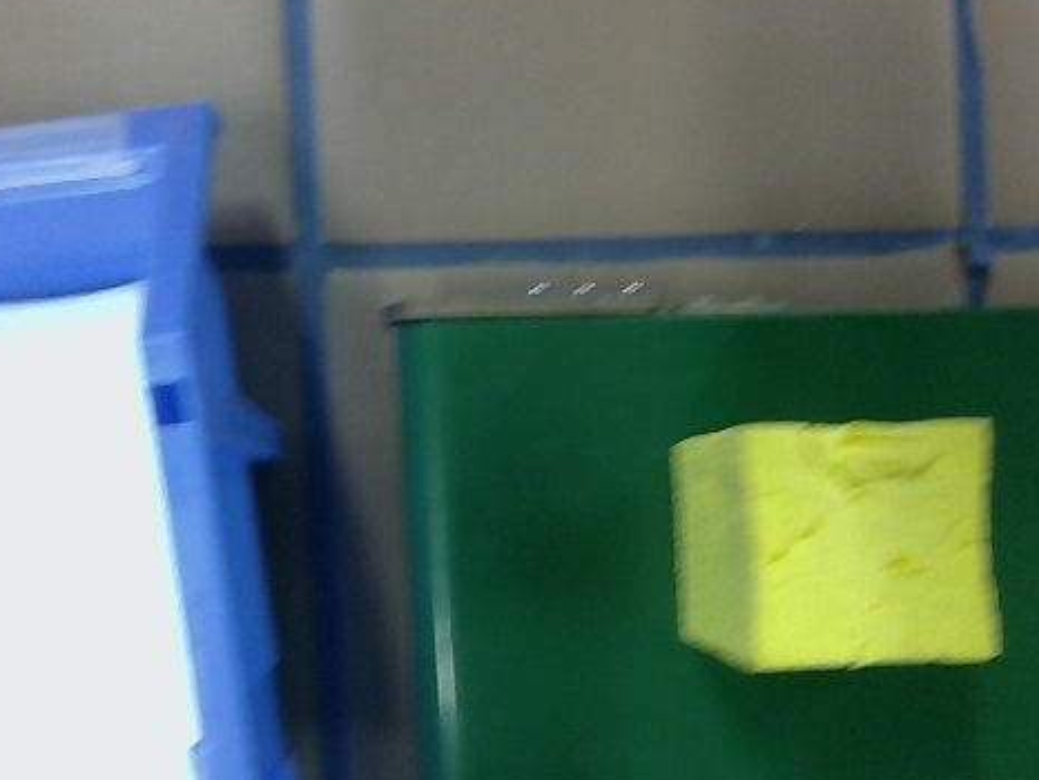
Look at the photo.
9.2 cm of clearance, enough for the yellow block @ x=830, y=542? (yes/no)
yes
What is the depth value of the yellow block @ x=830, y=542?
25.2 cm
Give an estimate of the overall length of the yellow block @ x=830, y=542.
8.3 cm
